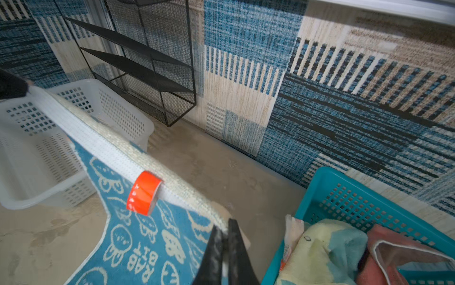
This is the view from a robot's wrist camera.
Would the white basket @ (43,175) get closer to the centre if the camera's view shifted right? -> No
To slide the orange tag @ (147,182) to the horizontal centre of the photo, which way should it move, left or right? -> Right
